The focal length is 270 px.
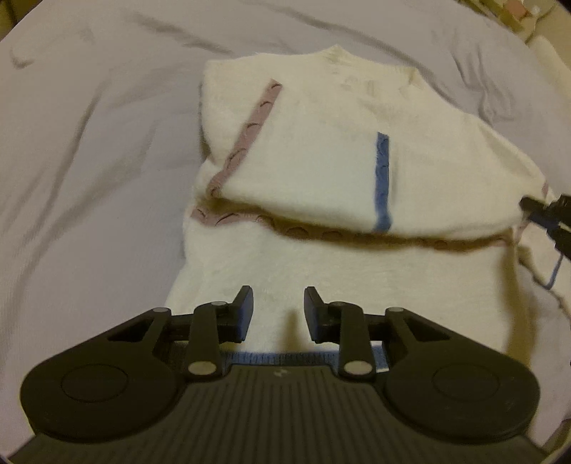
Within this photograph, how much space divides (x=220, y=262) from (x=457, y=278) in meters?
0.233

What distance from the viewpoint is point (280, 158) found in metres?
0.232

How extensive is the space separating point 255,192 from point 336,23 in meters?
0.348

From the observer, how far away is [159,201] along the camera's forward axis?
199 millimetres

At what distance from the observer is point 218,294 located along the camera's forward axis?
180 mm

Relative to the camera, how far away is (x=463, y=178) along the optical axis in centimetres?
28.1

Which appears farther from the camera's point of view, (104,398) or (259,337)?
(259,337)

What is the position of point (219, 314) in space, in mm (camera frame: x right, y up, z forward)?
(-26, -32, 102)

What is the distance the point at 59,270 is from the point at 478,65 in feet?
2.609

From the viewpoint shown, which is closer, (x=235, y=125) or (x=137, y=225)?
(x=137, y=225)

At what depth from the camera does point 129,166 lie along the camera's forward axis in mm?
201

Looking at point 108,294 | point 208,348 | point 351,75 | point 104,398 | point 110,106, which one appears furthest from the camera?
point 351,75

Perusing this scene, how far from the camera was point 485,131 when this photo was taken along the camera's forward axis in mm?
320

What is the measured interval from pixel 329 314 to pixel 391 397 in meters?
0.056

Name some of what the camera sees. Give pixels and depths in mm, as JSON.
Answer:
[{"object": "folded sleeve", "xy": [356, 170], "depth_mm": 245}]

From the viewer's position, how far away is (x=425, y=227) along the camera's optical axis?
243mm

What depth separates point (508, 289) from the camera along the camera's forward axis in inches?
9.71

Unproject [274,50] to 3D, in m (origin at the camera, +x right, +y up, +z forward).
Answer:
(-0.011, 0.230, 0.277)
